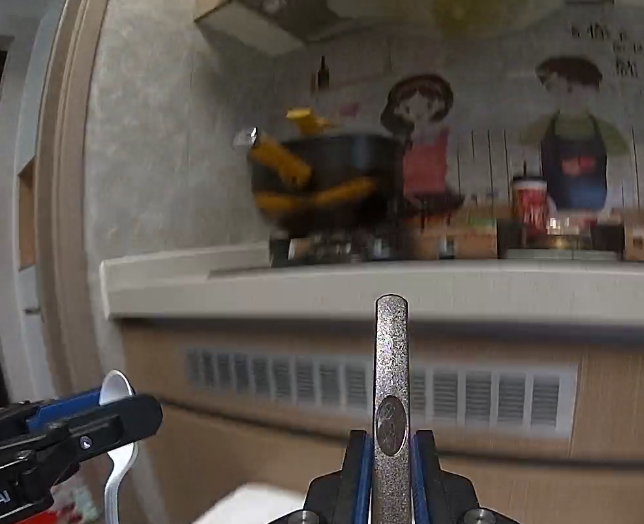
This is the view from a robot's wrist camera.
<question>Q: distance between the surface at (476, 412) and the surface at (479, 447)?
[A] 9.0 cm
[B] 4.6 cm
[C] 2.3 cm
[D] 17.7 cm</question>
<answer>[B] 4.6 cm</answer>
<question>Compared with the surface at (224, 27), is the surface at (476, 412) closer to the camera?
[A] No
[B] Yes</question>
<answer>[B] Yes</answer>
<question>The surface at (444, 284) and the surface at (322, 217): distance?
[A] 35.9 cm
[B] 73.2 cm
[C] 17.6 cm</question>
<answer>[A] 35.9 cm</answer>
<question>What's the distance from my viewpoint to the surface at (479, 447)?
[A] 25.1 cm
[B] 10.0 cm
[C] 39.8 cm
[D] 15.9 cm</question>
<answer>[C] 39.8 cm</answer>
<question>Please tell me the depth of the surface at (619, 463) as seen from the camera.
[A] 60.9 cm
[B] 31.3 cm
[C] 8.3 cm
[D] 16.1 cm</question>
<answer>[B] 31.3 cm</answer>
